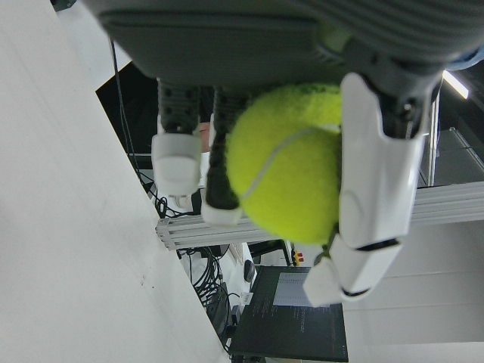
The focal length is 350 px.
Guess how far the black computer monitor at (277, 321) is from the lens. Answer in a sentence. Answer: Relative to the camera, the black computer monitor at (277, 321) sits at a depth of 109.6 cm.
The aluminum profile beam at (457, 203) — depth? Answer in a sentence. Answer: In this image, the depth of the aluminum profile beam at (457, 203) is roughly 56.5 cm.
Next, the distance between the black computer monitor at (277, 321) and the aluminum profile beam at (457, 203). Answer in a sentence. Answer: The actual distance between the black computer monitor at (277, 321) and the aluminum profile beam at (457, 203) is close to 71.0 cm.
